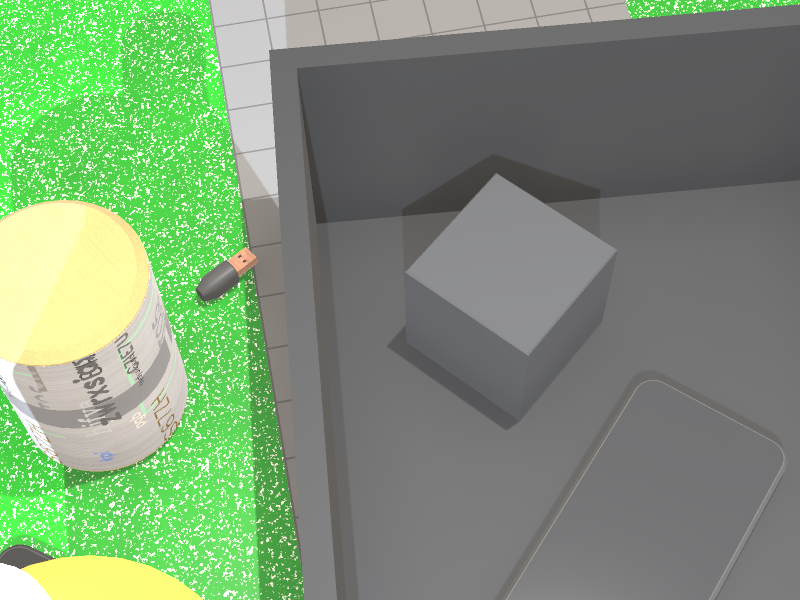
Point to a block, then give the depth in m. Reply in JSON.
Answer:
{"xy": [507, 294], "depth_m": 0.581}

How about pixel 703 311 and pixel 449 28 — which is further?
pixel 449 28

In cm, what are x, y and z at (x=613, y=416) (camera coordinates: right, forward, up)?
(9.4, 62.3, -5.1)

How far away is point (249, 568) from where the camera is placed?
23.46 inches

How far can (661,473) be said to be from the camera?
0.60 metres

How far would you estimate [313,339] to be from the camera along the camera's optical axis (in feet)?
1.68

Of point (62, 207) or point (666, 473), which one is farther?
point (666, 473)

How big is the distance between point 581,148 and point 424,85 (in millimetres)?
91

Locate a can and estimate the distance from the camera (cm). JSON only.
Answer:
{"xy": [86, 337], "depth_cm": 52.7}

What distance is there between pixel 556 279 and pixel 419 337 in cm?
7.6

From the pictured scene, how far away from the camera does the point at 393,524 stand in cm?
60.0

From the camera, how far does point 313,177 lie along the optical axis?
2.106 ft

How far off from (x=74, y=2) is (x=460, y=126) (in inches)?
10.03

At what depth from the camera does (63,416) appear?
1.854 ft

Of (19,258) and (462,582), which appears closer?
(19,258)

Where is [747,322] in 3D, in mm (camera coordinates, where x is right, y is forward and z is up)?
(159, 645, -10)

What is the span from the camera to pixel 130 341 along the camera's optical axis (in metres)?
0.54

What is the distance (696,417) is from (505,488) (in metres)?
0.09

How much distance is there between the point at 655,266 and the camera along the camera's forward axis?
0.66m
